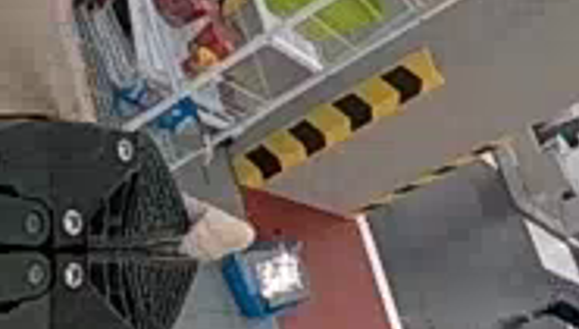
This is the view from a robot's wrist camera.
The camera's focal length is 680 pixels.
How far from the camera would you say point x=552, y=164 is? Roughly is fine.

670 cm

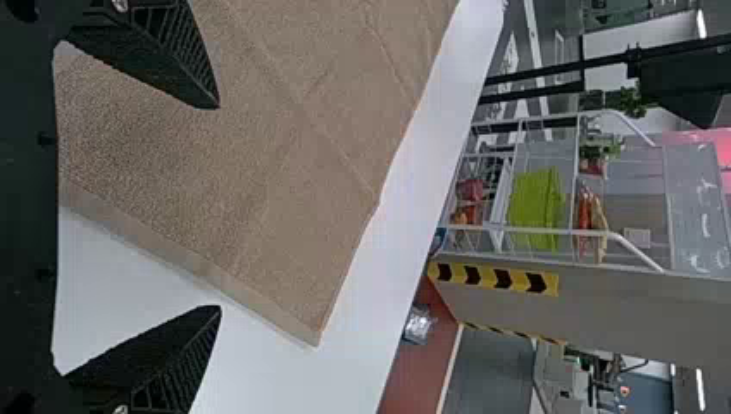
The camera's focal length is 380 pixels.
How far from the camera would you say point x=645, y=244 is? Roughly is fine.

199 cm

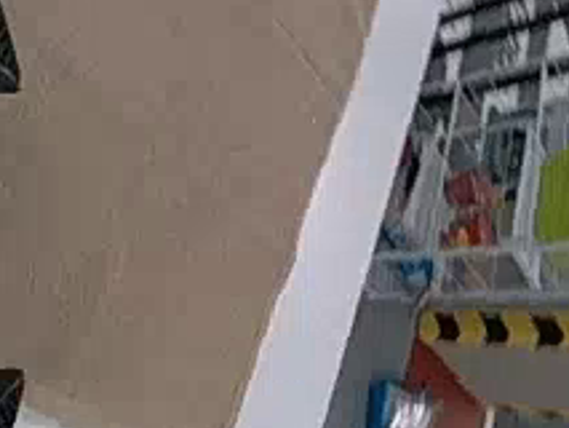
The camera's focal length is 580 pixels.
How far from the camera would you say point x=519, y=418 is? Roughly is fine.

331 cm

